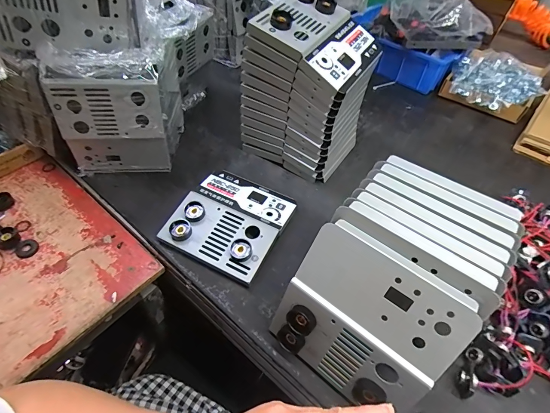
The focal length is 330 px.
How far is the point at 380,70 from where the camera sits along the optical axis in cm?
86.5

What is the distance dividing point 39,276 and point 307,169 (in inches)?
17.66

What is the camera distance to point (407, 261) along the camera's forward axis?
12.29 inches

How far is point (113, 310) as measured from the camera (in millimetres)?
443

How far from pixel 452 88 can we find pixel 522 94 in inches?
5.39

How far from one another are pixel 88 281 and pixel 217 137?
0.349 meters

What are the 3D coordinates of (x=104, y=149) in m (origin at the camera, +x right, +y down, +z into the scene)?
(-0.283, -0.093, 0.524)

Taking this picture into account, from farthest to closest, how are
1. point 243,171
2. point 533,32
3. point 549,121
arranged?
point 533,32 > point 549,121 > point 243,171

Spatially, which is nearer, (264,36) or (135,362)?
(264,36)

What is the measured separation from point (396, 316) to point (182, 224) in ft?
0.986

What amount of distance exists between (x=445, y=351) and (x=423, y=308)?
39mm

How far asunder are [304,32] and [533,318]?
46.3cm

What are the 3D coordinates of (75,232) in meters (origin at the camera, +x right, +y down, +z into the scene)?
(-0.319, 0.042, 0.504)

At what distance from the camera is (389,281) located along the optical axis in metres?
0.313

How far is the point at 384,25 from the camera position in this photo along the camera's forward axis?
0.802 metres

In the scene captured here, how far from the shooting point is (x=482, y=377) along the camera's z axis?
384mm

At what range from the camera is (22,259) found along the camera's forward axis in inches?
18.53

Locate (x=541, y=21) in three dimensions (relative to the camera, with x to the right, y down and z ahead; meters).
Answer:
(0.789, -0.551, 1.041)

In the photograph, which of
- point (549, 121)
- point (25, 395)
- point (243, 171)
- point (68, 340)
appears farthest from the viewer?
point (549, 121)

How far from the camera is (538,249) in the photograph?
19.33 inches

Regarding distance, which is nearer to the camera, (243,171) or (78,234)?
(78,234)

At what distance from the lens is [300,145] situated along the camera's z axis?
1.828 ft

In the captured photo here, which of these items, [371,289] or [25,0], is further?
[25,0]
